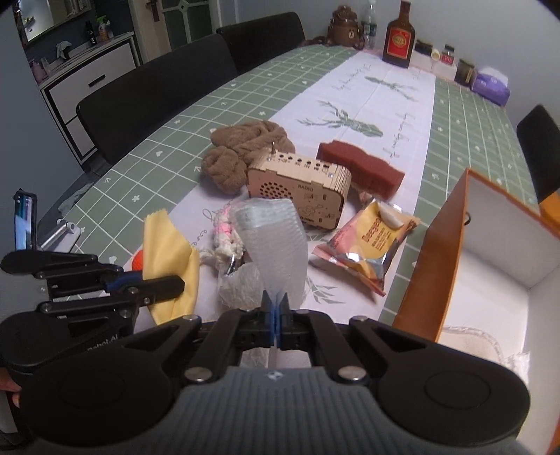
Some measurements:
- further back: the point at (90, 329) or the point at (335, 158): The point at (335, 158).
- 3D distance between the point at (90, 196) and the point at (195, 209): 219 millimeters.
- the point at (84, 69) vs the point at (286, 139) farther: The point at (84, 69).
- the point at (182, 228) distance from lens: 329 millimeters.
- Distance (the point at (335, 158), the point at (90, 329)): 322 millimeters.
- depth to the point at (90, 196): 373 millimeters.
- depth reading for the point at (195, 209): 346 millimeters.
